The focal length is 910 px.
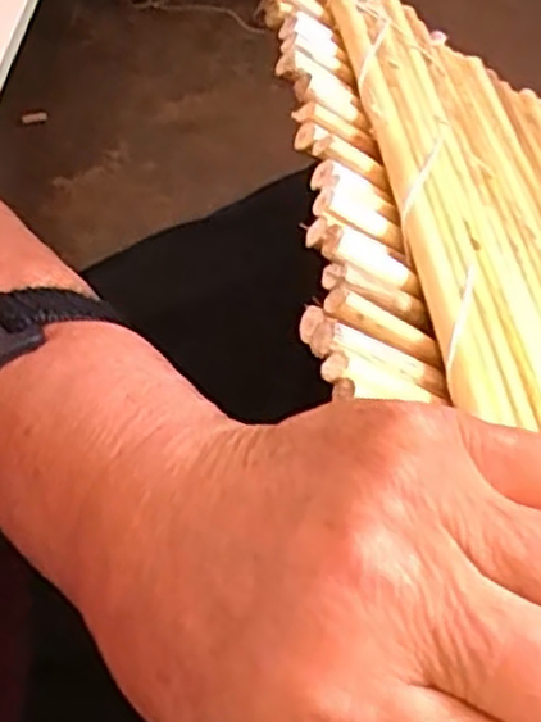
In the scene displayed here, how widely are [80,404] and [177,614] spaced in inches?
2.78

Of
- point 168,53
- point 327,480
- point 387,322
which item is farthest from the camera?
point 168,53

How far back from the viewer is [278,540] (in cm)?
16.6

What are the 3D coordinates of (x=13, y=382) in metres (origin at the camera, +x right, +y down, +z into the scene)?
(-0.066, 0.006, 0.236)

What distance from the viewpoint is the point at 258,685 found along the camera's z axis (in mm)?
152

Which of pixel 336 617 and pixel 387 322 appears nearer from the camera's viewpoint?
pixel 336 617

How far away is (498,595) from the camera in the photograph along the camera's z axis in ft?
0.502

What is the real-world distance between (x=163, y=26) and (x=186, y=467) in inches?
42.75

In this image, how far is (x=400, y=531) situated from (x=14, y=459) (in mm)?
107

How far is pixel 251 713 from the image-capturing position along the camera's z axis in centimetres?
15.2

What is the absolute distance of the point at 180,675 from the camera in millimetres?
168

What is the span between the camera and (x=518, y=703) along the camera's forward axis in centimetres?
14.6

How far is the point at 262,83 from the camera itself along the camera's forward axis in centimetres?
109.2

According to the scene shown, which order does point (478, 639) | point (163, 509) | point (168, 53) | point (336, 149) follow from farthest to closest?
point (168, 53) → point (336, 149) → point (163, 509) → point (478, 639)

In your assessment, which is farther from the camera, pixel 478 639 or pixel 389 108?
pixel 389 108

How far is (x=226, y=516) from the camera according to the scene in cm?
18.3

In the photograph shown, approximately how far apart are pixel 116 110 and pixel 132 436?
894mm

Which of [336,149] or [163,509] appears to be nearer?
[163,509]

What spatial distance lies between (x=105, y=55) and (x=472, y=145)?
2.816 feet

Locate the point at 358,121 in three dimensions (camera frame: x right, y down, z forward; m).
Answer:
(0.030, -0.081, 0.304)

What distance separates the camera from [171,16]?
1189 mm

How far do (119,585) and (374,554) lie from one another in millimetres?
63

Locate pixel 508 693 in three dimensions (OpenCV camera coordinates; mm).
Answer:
(38, 53, 146)
